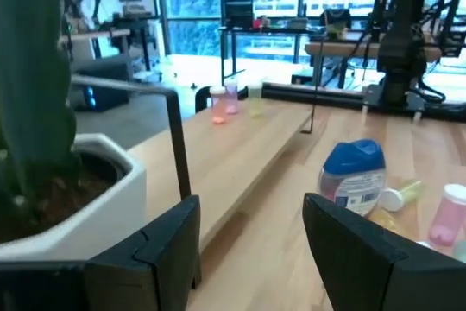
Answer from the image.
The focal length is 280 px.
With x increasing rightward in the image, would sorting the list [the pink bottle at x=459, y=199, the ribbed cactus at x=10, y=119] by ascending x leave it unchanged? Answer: no
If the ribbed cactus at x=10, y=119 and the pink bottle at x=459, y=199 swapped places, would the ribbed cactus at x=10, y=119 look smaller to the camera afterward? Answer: yes
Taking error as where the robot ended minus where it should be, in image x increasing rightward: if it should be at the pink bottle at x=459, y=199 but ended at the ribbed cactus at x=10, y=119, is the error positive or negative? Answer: negative
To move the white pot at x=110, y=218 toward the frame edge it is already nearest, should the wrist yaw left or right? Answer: right
